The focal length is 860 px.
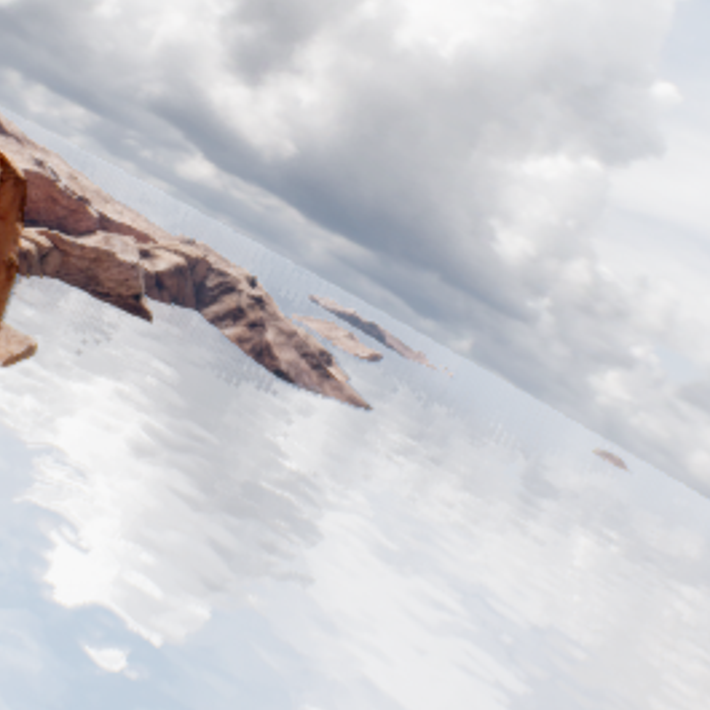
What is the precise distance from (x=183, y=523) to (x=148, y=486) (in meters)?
5.09

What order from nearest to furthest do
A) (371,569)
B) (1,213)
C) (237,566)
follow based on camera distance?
(1,213), (237,566), (371,569)

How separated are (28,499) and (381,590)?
1387 inches

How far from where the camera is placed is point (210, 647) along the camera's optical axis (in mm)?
56040

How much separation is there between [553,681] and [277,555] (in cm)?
2882

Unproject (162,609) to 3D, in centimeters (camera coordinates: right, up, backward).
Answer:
(-1237, -1522, -5655)

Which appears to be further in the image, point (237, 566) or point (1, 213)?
point (237, 566)

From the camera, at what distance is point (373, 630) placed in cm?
7305

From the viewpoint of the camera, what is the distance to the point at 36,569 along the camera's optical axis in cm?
5192

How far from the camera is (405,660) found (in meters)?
71.5

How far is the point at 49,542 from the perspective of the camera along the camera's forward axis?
182 ft

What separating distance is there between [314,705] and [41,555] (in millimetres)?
18865

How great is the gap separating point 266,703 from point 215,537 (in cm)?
1934

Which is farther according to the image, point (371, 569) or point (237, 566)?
point (371, 569)

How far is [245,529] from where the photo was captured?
252 ft

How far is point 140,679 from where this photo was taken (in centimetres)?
4875

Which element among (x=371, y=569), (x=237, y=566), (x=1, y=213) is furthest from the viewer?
(x=371, y=569)

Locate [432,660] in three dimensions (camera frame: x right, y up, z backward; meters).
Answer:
(5.46, -22.91, -74.57)

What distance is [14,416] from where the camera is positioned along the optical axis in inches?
2755

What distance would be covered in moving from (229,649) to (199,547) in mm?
12212

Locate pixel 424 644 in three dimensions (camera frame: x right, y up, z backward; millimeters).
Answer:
(5013, -22399, -76723)

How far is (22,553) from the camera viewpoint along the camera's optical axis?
52611 millimetres
